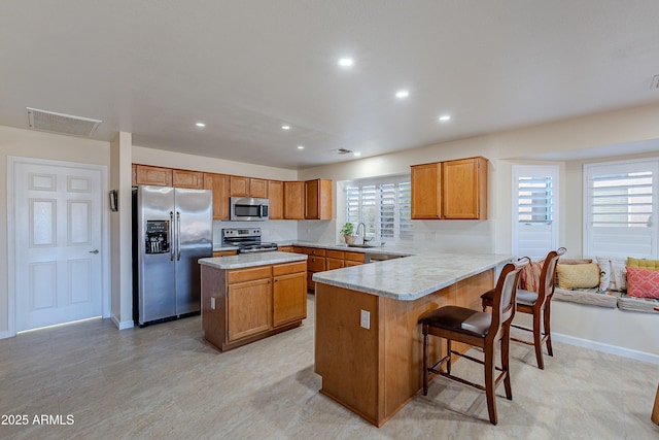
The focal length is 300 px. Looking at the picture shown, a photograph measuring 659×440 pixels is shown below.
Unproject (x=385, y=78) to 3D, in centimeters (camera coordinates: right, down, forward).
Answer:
(46, -115, 246)

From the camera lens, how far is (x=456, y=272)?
2555 mm

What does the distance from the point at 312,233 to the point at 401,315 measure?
456 centimetres

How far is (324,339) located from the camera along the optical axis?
7.77 ft

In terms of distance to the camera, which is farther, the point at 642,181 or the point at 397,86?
the point at 642,181

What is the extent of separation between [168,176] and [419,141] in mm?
3832

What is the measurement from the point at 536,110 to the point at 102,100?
14.3ft

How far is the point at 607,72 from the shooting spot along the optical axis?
234cm

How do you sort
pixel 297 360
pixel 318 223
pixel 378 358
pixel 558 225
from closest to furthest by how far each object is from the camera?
pixel 378 358
pixel 297 360
pixel 558 225
pixel 318 223

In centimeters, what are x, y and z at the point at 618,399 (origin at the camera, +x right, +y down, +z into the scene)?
(222, 138, 232)

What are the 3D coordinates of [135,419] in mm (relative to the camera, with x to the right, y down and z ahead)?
(-1346, 1385, 2092)

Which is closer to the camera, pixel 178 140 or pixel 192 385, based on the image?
pixel 192 385

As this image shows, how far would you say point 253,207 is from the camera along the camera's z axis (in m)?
5.75

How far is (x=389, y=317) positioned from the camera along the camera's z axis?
2072 millimetres

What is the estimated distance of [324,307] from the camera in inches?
92.8

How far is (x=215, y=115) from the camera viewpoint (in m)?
3.33

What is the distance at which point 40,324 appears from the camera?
12.8 ft

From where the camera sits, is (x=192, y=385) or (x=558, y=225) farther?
(x=558, y=225)

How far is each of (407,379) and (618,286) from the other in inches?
113

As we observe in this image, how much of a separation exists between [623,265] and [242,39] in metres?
4.46

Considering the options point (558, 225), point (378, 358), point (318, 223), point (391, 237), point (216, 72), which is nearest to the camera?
point (378, 358)

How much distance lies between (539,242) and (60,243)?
250 inches

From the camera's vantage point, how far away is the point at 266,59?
7.15ft
